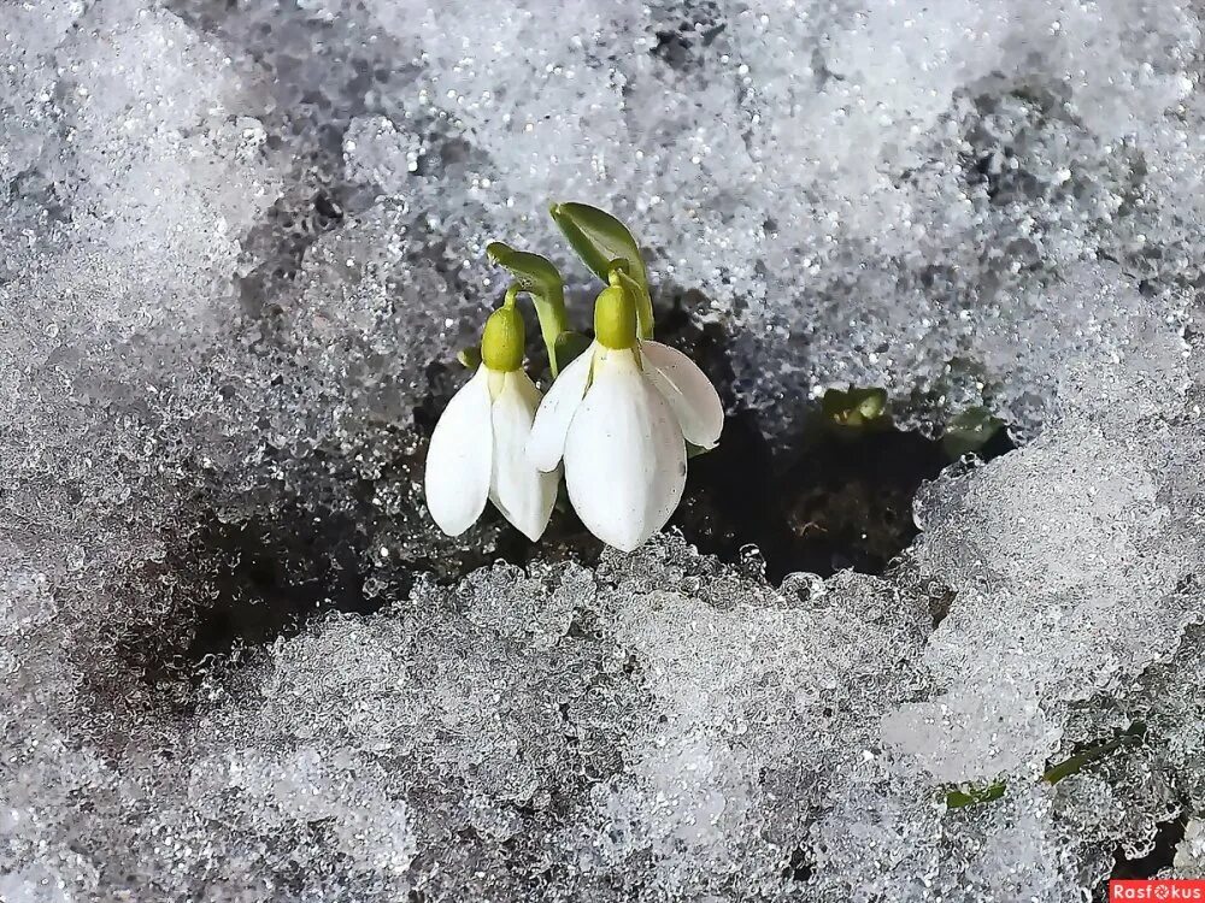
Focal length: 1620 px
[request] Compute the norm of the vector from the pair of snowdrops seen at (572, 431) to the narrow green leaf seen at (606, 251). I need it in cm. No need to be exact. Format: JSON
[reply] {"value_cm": 3}
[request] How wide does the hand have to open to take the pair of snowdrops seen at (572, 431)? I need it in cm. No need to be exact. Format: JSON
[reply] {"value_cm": 3}
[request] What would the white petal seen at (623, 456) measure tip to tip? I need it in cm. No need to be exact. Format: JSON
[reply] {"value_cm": 2}
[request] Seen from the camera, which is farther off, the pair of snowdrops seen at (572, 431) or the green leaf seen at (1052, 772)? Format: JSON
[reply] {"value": "green leaf"}
